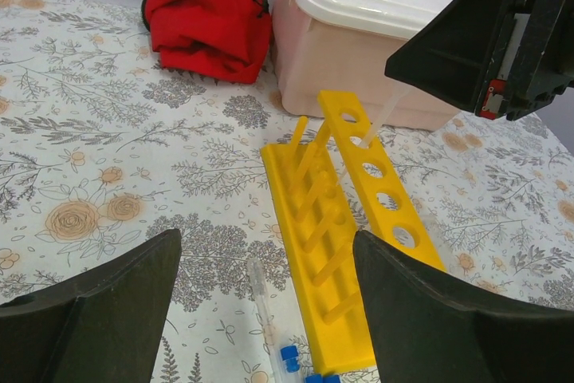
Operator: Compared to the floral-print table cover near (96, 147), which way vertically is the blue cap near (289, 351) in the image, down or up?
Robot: down
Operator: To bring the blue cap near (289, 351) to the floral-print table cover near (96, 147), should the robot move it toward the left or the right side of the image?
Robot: left
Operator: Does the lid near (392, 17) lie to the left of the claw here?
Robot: no
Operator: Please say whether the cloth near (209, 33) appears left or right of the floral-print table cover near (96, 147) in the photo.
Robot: right
